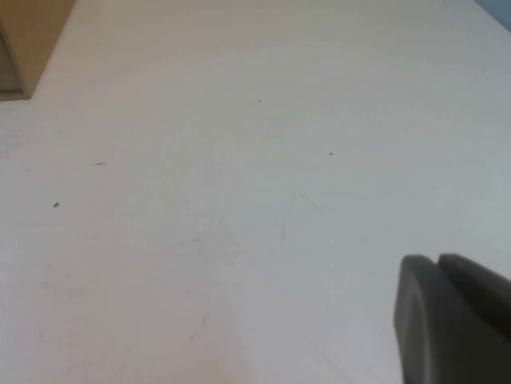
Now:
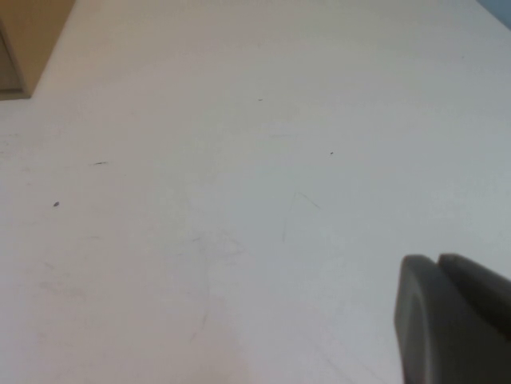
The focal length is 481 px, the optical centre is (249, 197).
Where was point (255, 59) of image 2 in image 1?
[254, 60]
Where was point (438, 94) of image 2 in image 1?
[437, 95]
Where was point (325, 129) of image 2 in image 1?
[324, 130]
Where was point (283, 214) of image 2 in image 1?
[282, 214]
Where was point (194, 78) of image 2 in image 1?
[193, 79]
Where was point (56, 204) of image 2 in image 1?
[56, 205]
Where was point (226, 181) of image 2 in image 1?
[225, 181]
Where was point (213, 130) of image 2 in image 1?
[212, 131]
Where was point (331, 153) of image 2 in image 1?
[330, 154]
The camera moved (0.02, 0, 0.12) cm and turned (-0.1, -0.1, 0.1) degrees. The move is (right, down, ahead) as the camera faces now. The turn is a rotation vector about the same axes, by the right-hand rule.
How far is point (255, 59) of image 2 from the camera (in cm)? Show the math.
Match in image 1: (254, 60)
Lens distortion: small
Without the rotation = (254, 60) rotated by (0.1, 0.1, -0.1) degrees = (255, 59)
Parallax in x = 255 − 255 = 0 px, too small to triangulate
Depth by eye ≈ 45.8 cm
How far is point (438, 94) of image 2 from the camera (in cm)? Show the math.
Match in image 1: (437, 95)
Lens distortion: small
Without the rotation = (437, 95) rotated by (0.1, 0.1, -0.1) degrees = (438, 94)
Parallax in x = 438 − 438 = 0 px, too small to triangulate
Depth by eye ≈ 40.2 cm
